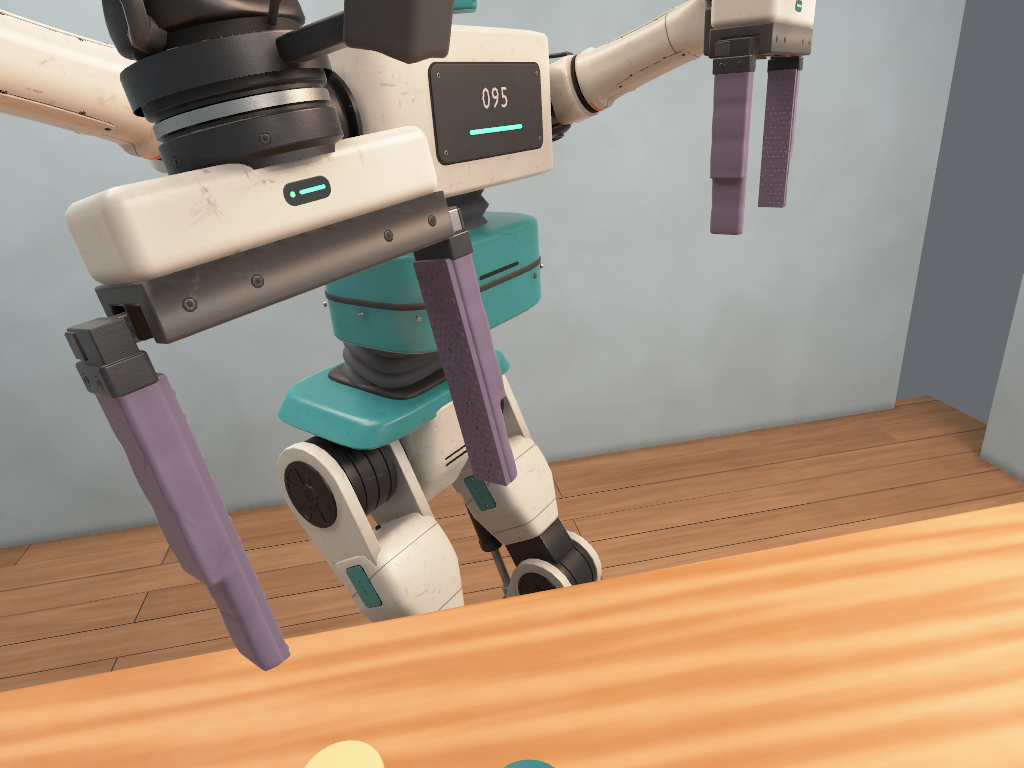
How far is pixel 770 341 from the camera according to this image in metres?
2.30

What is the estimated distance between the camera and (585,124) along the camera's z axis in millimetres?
1911

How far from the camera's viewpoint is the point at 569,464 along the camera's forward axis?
229.2 cm

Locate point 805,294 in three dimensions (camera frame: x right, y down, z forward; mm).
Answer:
(996, -304, 2257)

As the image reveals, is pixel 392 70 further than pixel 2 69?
Yes

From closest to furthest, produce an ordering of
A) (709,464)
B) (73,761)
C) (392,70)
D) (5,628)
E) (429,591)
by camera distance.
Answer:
(73,761), (392,70), (429,591), (5,628), (709,464)

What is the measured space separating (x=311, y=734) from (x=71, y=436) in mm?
1880

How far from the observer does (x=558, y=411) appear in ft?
7.37

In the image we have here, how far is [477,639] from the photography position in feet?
1.84

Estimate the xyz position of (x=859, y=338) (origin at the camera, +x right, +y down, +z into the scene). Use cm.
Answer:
(123.6, -16.2, 236.6)

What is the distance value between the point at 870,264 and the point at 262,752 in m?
2.36

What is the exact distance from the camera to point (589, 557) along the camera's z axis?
1123 mm

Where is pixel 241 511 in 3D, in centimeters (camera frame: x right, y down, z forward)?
(-87.7, 41.3, 215.6)

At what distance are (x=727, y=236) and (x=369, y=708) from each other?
194.2cm

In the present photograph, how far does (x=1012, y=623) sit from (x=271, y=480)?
1.99 metres

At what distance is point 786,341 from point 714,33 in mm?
1989

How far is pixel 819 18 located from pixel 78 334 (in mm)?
2254

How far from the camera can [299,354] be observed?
200.4 centimetres

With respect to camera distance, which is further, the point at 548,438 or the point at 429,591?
the point at 548,438

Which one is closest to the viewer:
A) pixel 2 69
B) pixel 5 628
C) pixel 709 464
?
pixel 2 69

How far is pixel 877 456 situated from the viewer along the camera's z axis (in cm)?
220.6

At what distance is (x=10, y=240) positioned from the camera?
1745 mm

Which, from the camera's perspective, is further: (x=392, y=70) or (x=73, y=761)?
(x=392, y=70)
